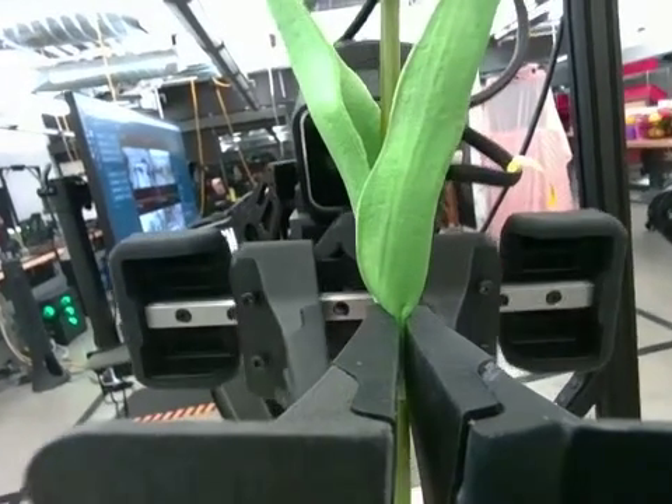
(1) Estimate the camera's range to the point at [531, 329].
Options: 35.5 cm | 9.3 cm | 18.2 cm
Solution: 18.2 cm
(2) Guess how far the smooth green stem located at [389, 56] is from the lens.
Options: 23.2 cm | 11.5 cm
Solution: 11.5 cm
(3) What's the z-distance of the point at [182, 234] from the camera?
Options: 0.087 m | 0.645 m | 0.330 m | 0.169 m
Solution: 0.169 m
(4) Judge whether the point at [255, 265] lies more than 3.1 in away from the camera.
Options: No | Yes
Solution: Yes
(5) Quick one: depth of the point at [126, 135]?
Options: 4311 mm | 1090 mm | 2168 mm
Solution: 1090 mm
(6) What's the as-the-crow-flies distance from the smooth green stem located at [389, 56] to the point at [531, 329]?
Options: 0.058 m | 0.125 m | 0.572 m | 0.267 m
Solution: 0.125 m
